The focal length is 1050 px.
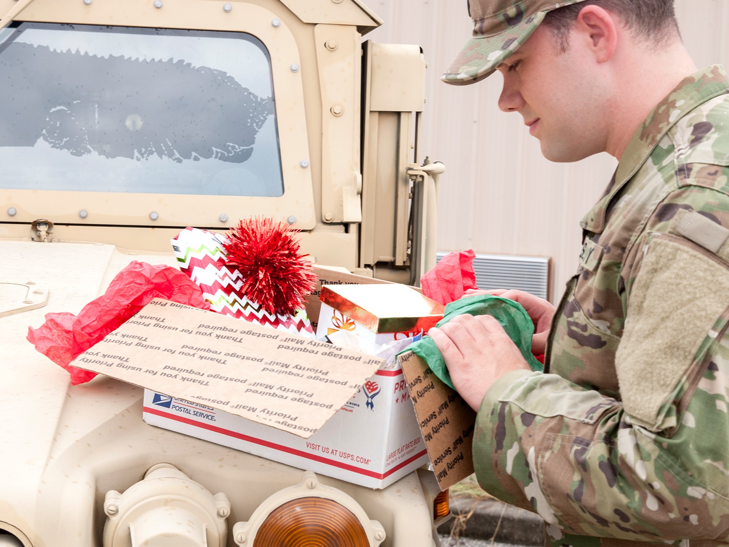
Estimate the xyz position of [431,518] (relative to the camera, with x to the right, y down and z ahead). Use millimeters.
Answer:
(89, 326, 1387)

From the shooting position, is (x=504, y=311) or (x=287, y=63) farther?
(x=287, y=63)

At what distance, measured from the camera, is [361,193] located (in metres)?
2.65

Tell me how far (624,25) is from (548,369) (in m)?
0.48

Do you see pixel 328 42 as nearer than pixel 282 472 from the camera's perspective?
No

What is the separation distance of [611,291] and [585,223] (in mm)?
148

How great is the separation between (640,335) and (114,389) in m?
0.79

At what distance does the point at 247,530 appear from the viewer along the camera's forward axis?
1.29 metres

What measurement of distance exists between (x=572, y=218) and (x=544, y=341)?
4802mm

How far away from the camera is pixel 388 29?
645cm

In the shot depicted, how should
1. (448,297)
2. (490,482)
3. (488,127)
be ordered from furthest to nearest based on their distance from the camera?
1. (488,127)
2. (448,297)
3. (490,482)

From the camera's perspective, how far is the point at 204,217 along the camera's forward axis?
2.46 metres

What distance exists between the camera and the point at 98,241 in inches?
96.5

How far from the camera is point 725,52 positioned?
603cm

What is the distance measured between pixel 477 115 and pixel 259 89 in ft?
12.9

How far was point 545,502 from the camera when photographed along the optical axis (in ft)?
4.17

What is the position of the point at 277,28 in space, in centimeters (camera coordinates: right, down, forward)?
(-21, -60, 260)

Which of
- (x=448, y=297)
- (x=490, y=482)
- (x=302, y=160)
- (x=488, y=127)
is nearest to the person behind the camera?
(x=490, y=482)

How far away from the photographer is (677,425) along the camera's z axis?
115 centimetres

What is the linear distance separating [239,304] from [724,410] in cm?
76

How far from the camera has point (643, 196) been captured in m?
1.30

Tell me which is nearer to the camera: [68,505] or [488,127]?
[68,505]

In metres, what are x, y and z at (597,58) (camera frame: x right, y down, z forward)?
(0.31, -0.28, 1.38)
